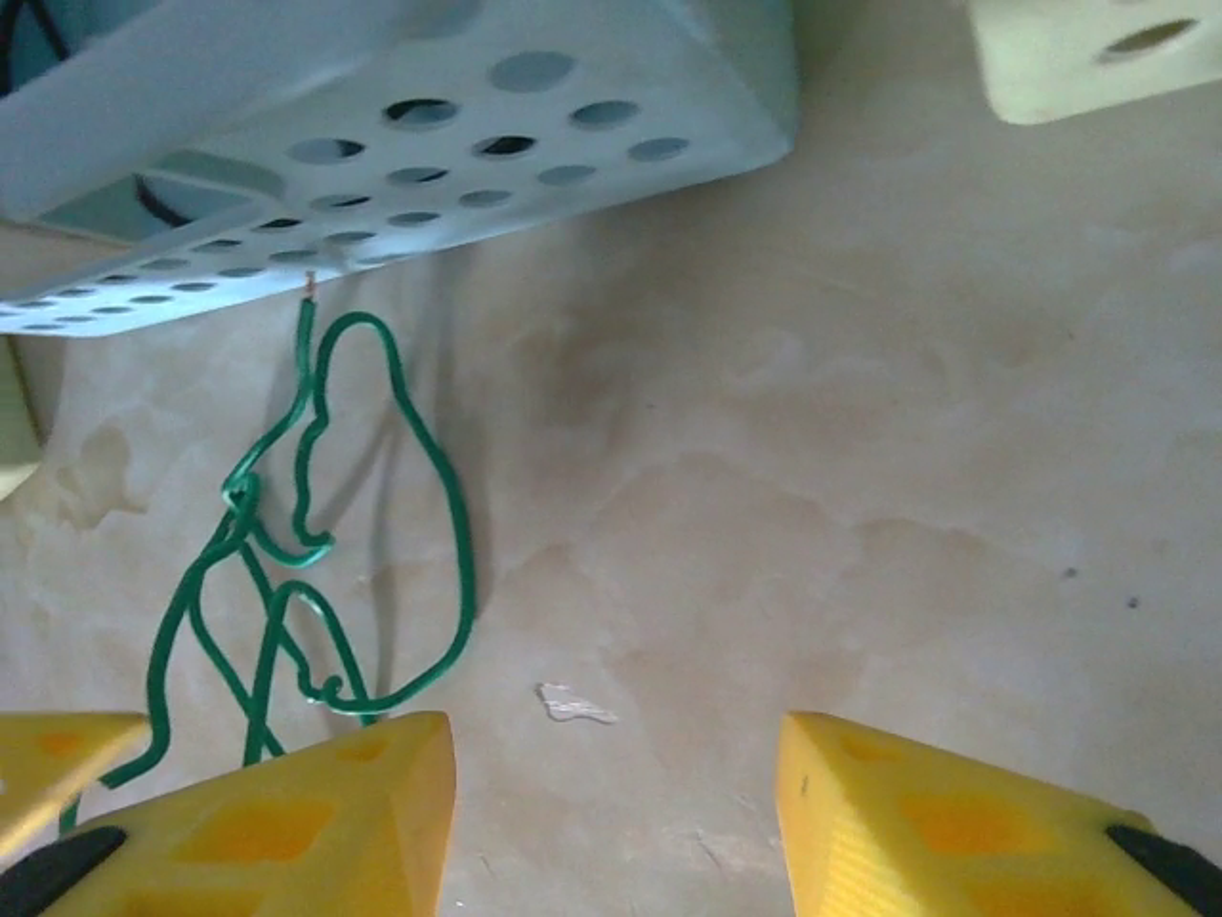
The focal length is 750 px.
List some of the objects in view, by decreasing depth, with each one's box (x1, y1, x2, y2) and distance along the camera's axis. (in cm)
- cream plastic object: [0, 338, 40, 501]; 21.8 cm
- green wire: [101, 298, 477, 789]; 18.1 cm
- cream plastic object: [0, 0, 796, 336]; 8.3 cm
- cream plastic object: [968, 0, 1222, 124]; 8.0 cm

